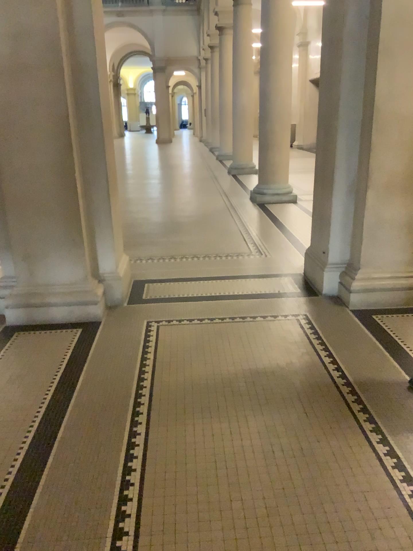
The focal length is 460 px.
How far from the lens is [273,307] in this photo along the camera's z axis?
361 cm

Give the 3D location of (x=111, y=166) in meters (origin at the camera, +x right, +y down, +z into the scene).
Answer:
(-0.78, -0.86, 3.81)

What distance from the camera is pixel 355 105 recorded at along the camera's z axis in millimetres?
3365

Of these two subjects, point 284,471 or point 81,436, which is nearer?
point 284,471

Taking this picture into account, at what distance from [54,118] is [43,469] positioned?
88.9 inches

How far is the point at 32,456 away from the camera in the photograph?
2078mm

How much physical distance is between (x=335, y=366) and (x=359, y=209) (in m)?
1.39

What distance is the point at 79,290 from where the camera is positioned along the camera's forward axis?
3.47m

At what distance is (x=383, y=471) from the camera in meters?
1.92

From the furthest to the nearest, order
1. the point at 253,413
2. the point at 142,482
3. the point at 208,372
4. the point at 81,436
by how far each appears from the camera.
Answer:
1. the point at 208,372
2. the point at 253,413
3. the point at 81,436
4. the point at 142,482

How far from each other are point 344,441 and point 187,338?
4.40 ft

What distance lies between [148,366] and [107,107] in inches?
83.6

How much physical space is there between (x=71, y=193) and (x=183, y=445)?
6.64 feet

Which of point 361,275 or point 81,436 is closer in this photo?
point 81,436

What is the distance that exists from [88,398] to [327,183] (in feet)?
8.38

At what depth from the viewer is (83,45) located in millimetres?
3252

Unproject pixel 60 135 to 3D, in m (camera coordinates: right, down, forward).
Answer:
(-1.02, -0.94, 3.21)

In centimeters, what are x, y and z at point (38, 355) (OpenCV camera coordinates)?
(-108, 56, 298)

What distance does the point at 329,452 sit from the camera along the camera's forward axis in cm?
206

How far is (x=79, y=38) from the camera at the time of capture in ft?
10.6

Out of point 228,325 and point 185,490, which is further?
point 228,325

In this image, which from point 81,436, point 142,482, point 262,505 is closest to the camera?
point 262,505

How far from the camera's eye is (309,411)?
2.34m
